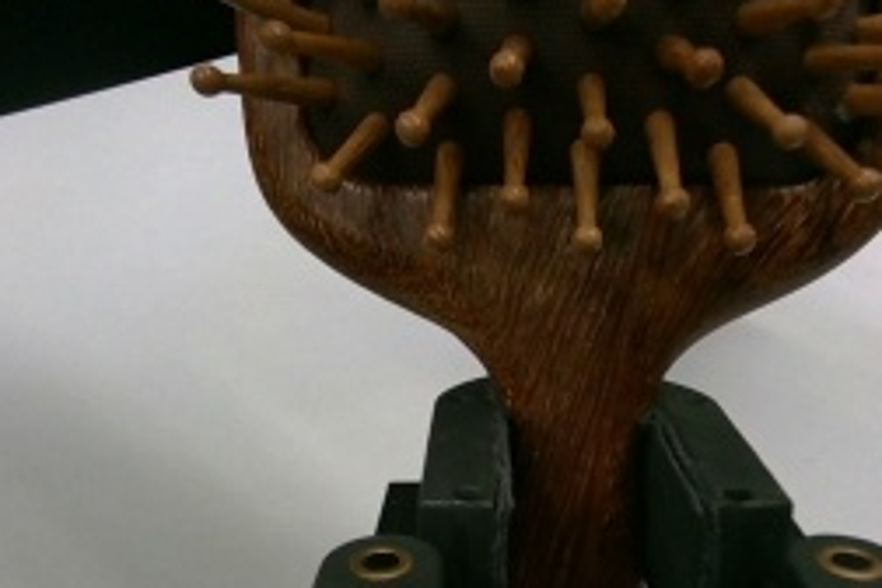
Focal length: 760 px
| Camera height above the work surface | 192 mm |
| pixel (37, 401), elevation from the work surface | 0 mm |
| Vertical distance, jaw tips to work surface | 112 mm |
